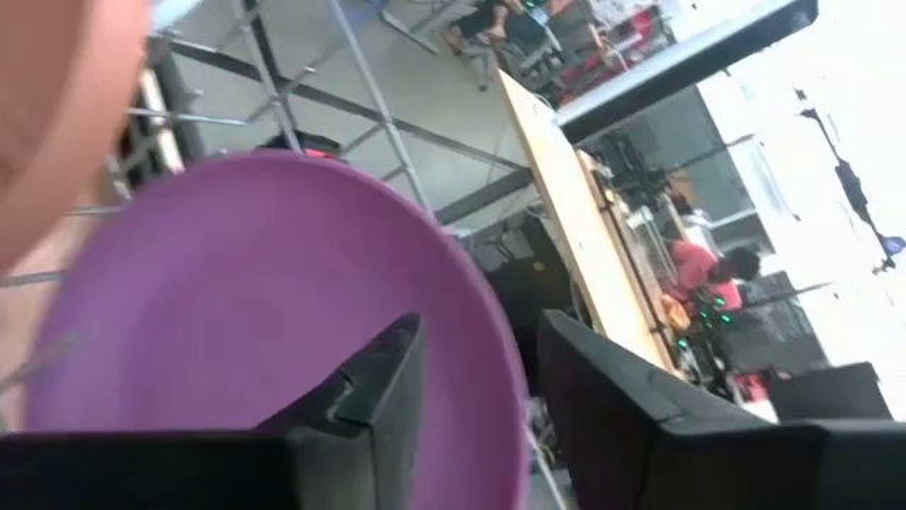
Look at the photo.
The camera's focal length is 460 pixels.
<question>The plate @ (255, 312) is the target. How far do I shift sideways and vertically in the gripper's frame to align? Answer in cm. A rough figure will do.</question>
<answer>9 to the left, 3 down</answer>
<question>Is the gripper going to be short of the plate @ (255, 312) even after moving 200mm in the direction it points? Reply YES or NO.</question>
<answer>NO</answer>
